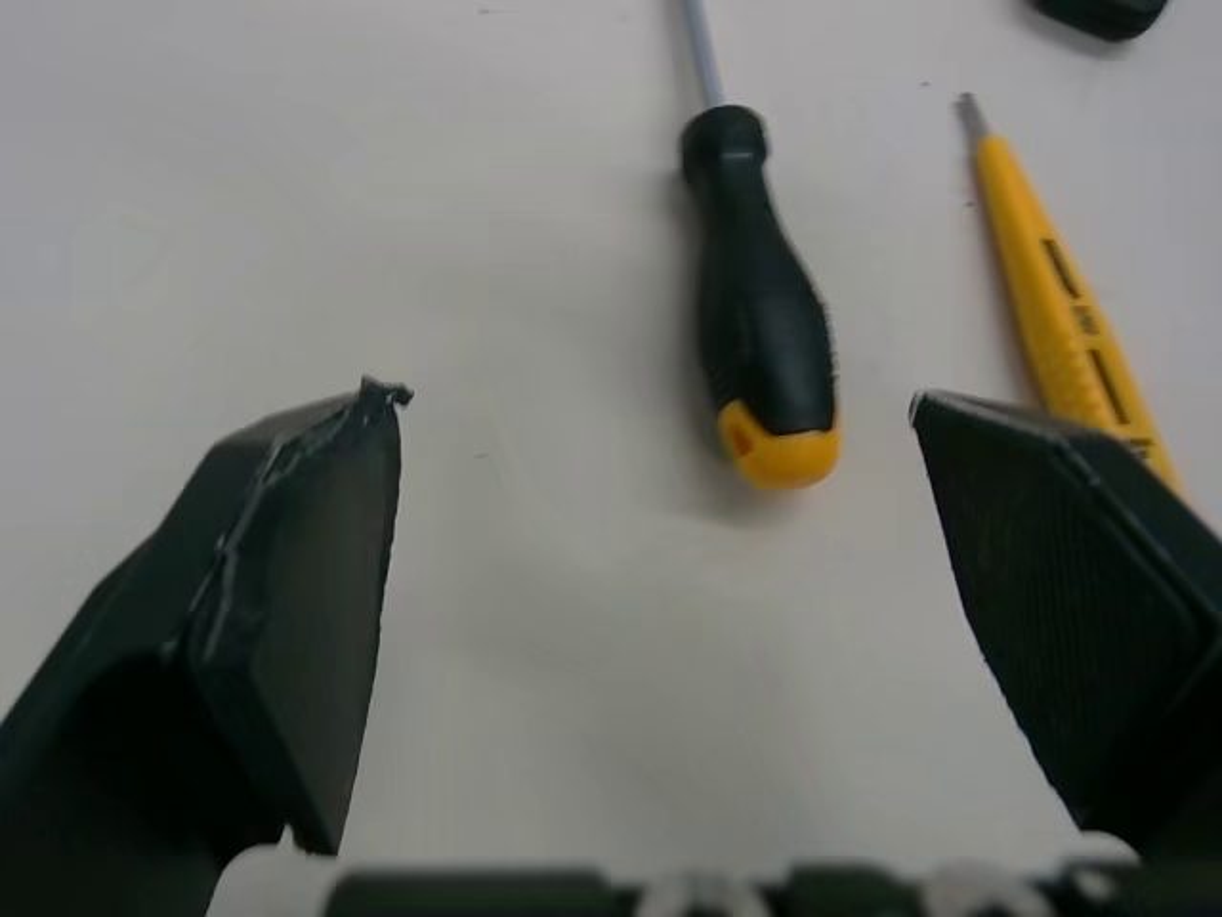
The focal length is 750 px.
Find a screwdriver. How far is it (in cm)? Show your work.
Location: (1089, 386)
Endpoints: (1016, 315), (1085, 284)
Apparent size = √((1085 - 1016)² + (315 - 284)²) = 76 px
Real size ≈ 1.7 cm
Depth = focal length × real size / apparent size = 750 × 1.7 / 76 = 16.8 cm
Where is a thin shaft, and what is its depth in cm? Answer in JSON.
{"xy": [701, 48], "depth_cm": 20.4}
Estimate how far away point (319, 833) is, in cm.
6.6
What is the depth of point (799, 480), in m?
0.146
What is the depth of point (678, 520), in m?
0.156
